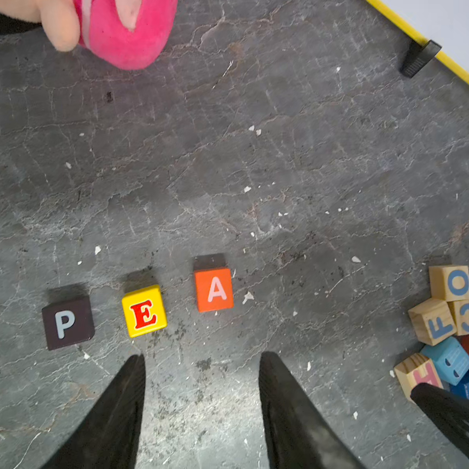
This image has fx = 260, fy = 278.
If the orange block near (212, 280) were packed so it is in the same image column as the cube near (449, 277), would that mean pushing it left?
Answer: no
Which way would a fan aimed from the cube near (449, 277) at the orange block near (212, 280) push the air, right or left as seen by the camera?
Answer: left
